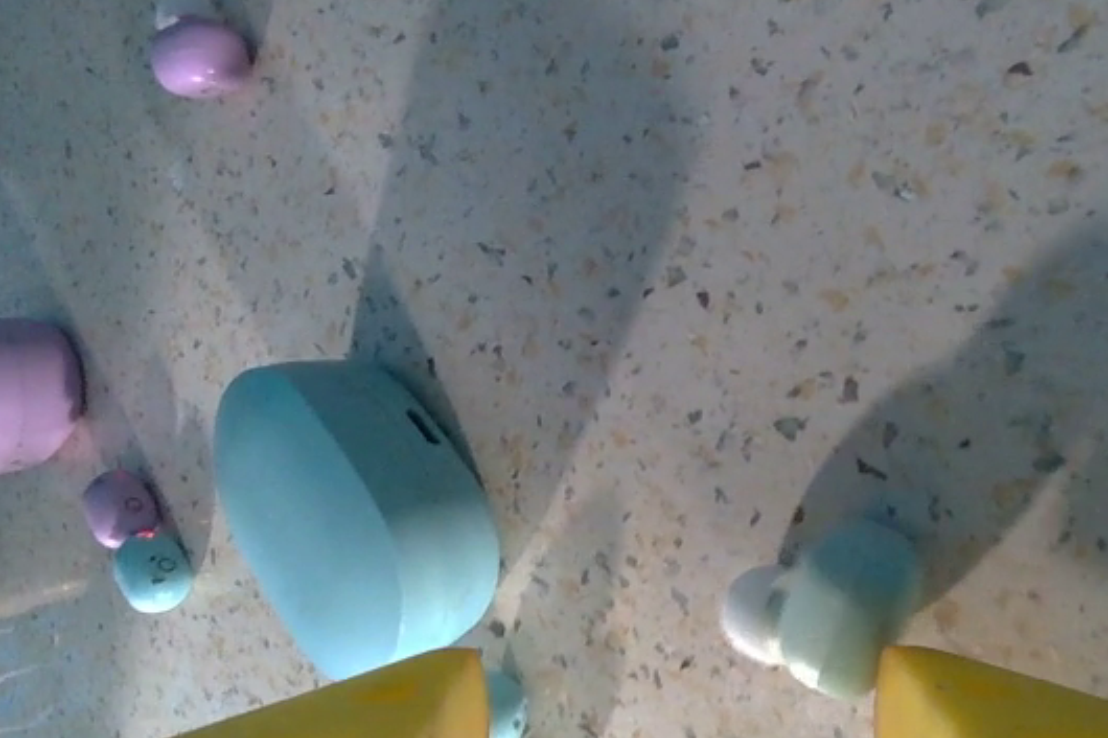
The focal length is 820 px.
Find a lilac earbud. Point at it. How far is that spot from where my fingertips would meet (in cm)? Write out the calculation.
Where the fingertips would meet: at (679, 691), depth ≈ 9.3 cm
Lilac earbud: at (118, 502), depth ≈ 21.3 cm
Ahead = object depth − fingertip depth = 21.3 − 9.3 = 12.0 cm
Right of the fingertips ≈ -14.6 cm
Down from the fingertips ≈ -0.4 cm
Straight-line distance = √(ahead² + right² + down²) = √(12.0² + (-14.6)² + (-0.4)²) = 18.9 cm
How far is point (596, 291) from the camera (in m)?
0.12
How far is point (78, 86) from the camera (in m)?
0.22
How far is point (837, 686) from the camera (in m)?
0.10
